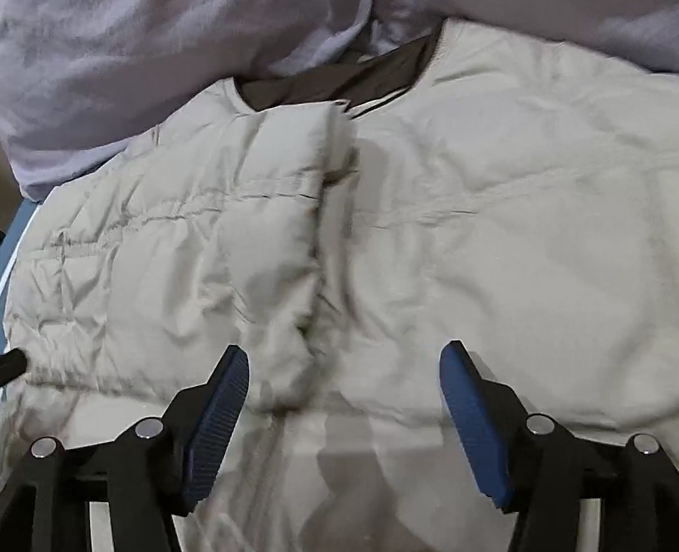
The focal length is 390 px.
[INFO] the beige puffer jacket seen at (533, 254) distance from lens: 127 mm
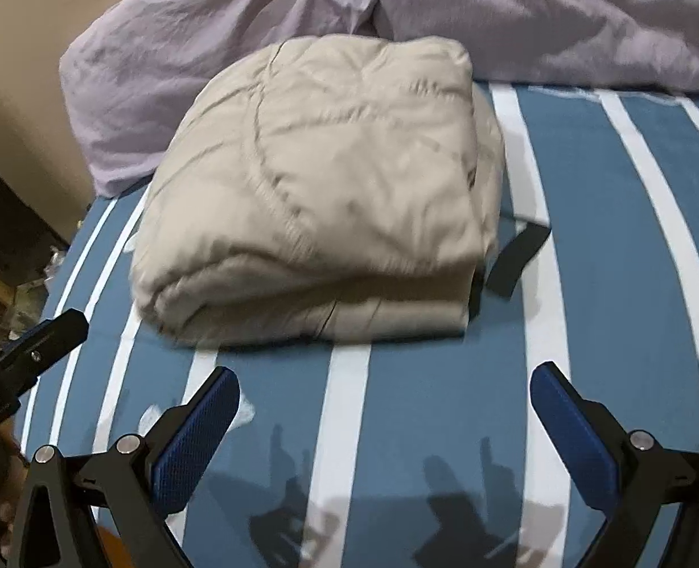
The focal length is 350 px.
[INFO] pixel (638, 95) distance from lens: 264 mm
